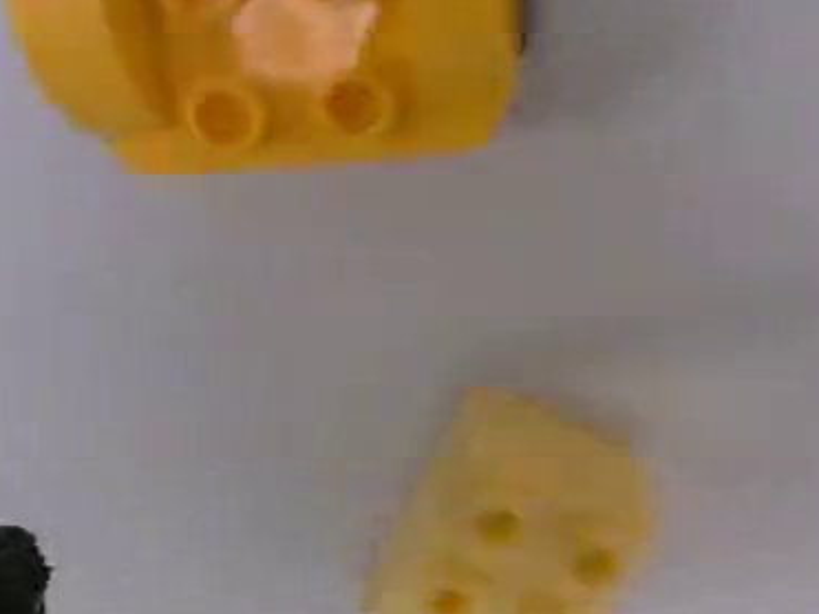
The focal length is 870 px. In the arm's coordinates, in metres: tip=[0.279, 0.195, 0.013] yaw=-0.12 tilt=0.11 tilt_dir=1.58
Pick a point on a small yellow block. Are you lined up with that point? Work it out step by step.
Small yellow block: at (513, 540)
Spot straight below the gripper: (465, 372)
Gap right in the picture ≈ 0.007 m
Gap up in the picture ≈ -0.020 m
Picture right, in the arm's axes = (cos(yaw), sin(yaw)) = (cos(-0.12), sin(-0.12)) = (0.993, -0.120)
Picture up, in the arm's axes = (-sin(yaw), cos(yaw)) = (0.120, 0.993)
Move = gap right × picture right + gap up × picture up = 0.007 × (0.993, -0.120) + (-0.020) × (0.120, 0.993) = (0.005, -0.021) m
New position = tip + move = (0.279, 0.195) + (0.005, -0.021) = (0.284, 0.174) m
Length of the move = √(0.005² + (-0.021)²) = 0.022 m
Lined up (within 0.02 m)? 0.022 ≥ 0.02, so no
